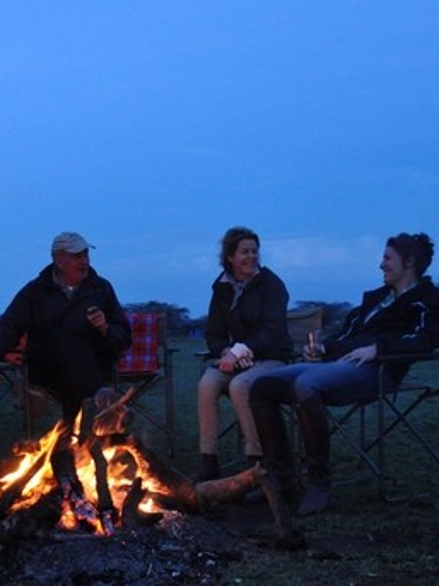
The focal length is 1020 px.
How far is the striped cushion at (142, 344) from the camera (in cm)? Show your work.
Edges: (140, 312), (140, 376)
Actual size ≈ 38.5 cm
Apparent size = 376 − 312 = 64 px
Distance = focal length × actual size / apparent size = 1020 × 38.5 / 64 = 613.6 cm
